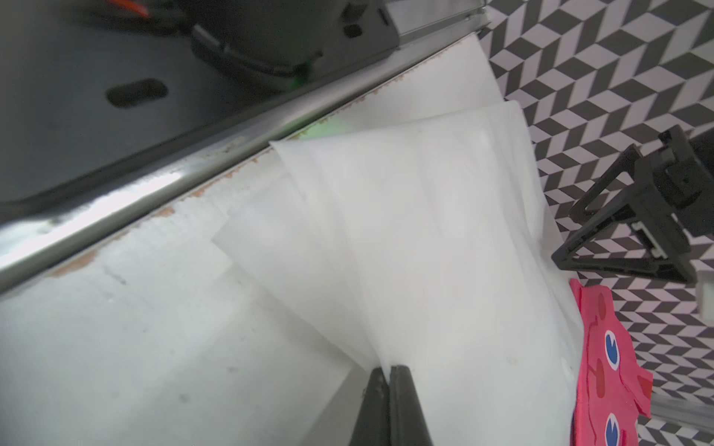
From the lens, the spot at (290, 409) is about 10.4cm away.
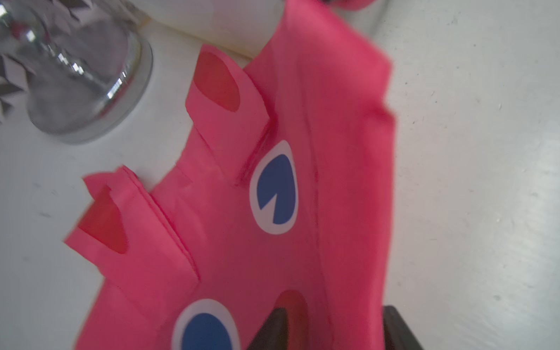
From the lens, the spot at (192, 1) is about 17.2cm away.
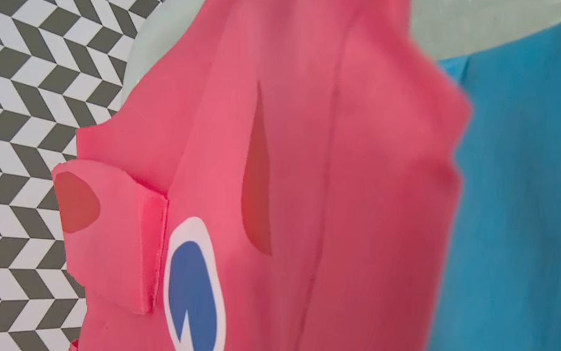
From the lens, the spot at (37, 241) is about 33.7cm away.
